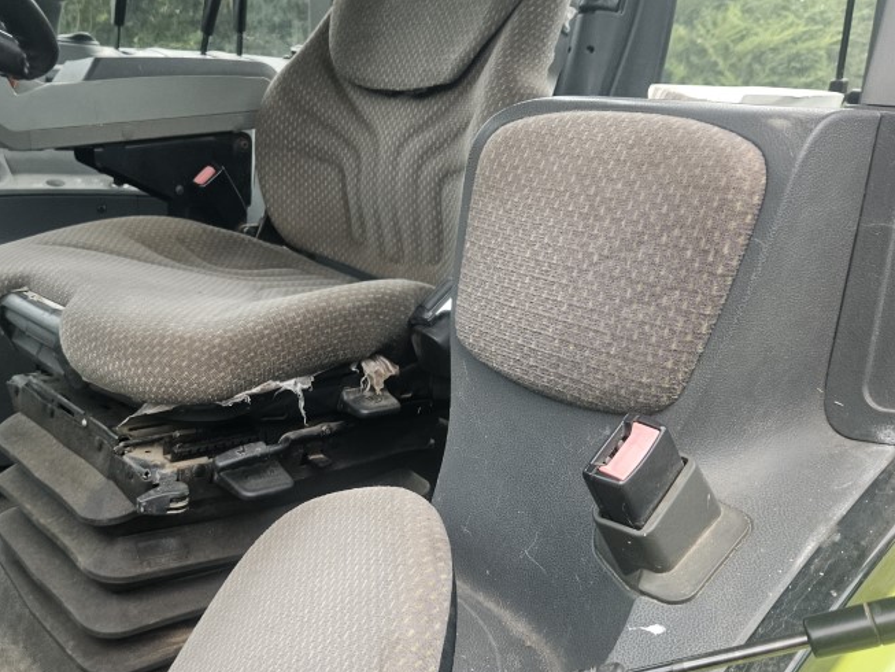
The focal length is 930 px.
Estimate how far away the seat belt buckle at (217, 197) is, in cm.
145.6
